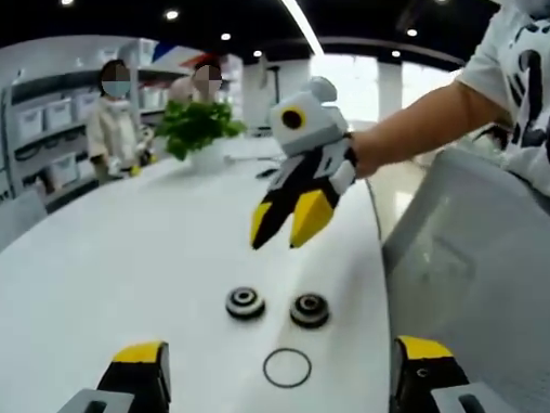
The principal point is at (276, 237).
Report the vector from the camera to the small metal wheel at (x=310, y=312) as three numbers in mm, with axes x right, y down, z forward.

(35, 80, 228)

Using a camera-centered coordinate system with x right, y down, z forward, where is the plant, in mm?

(-306, -399, 725)

